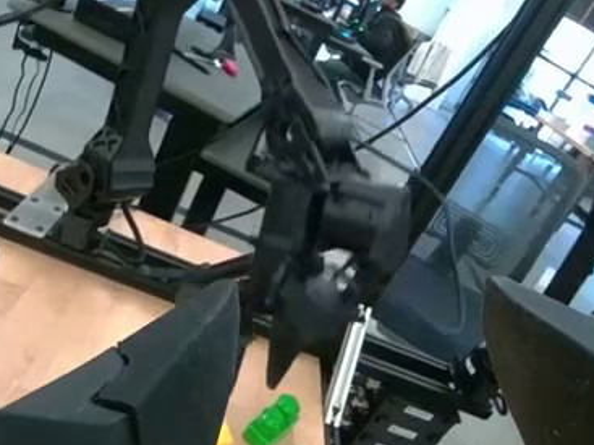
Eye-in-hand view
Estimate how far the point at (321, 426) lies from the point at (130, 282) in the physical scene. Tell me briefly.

From the point at (130, 282) to the point at (321, 426) it is 297 mm.

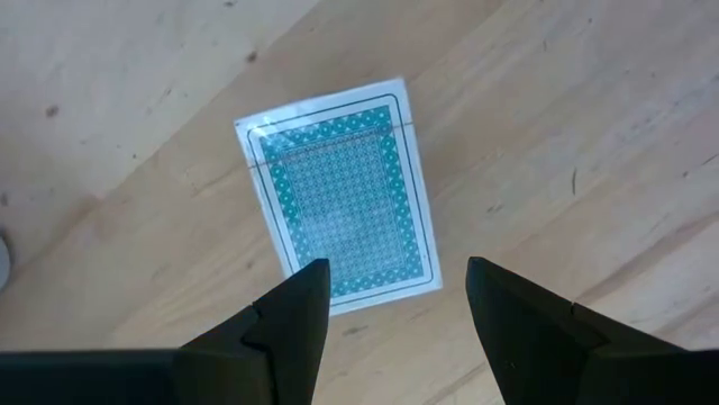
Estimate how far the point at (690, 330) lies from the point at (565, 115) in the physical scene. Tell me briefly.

From the point at (565, 115) to the point at (690, 330) it is 146 mm.

